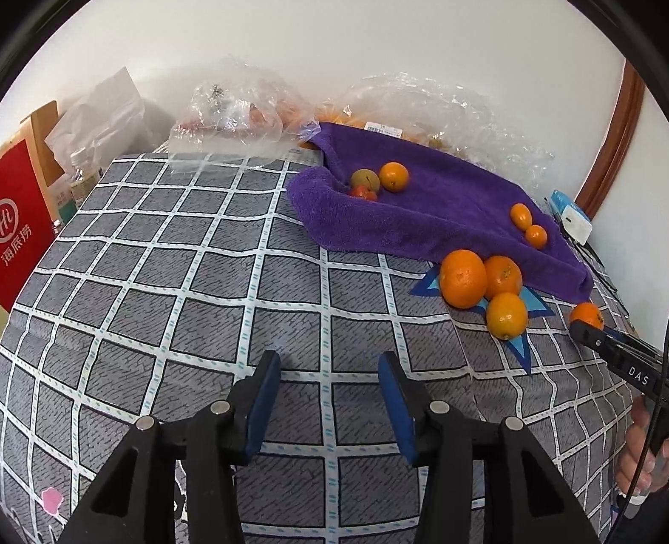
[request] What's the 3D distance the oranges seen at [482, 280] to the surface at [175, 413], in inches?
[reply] 7.4 inches
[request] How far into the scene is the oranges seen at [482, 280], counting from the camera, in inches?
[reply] 6.0 inches
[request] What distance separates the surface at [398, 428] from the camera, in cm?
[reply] 7.5 centimetres
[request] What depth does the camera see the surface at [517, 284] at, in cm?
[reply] 16.6 centimetres
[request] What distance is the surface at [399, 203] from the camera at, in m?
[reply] 0.239 metres
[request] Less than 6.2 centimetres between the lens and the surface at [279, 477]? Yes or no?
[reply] no
